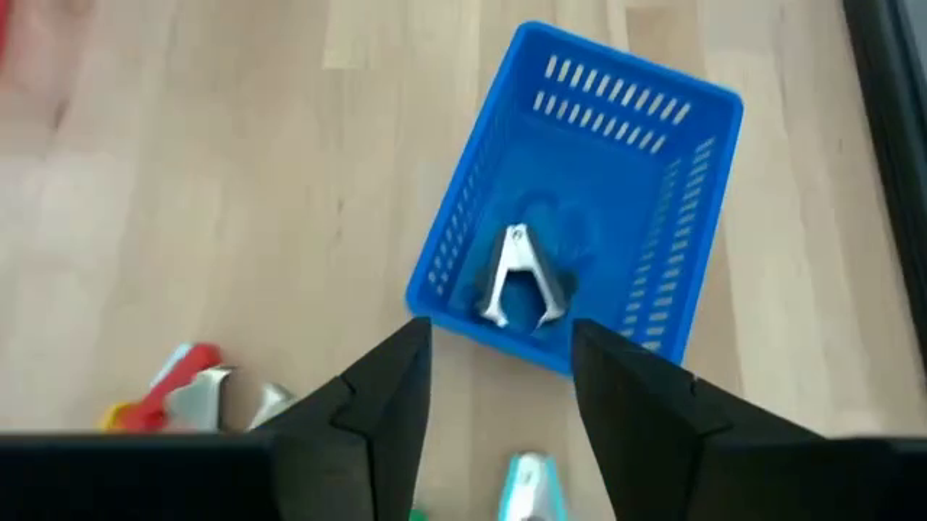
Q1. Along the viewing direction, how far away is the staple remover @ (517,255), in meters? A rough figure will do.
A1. Close to 0.24 meters.

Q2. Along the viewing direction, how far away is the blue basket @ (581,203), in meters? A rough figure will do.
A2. Close to 0.26 meters.

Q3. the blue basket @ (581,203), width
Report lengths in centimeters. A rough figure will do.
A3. That'd be about 11 centimeters.

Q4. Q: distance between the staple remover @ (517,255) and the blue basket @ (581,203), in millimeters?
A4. ~53 millimeters

